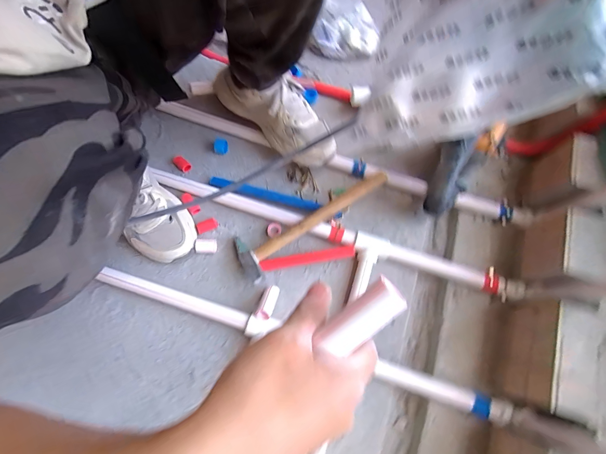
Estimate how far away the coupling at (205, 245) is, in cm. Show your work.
Opposite edges: (194, 246), (217, 246)
Physical size ≈ 4.4 cm
Apparent size = 217 − 194 = 23 px
Focal length ≈ 290 px
Distance = focal length × physical size / apparent size = 290 × 4.4 / 23 = 55.5 cm
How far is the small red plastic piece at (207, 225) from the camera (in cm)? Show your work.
Opposite edges: (196, 229), (217, 221)
Physical size ≈ 4.4 cm
Apparent size = √((217 − 196)² + (229 − 221)²) = 22 px
Distance = focal length × physical size / apparent size = 290 × 4.4 / 22 = 58.0 cm
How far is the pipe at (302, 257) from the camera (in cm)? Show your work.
Opposite edges: (260, 267), (355, 250)
Physical size ≈ 18.4 cm
Apparent size = √((355 − 260)² + (267 − 250)²) = 97 px
Distance = focal length × physical size / apparent size = 290 × 18.4 / 97 = 55.0 cm
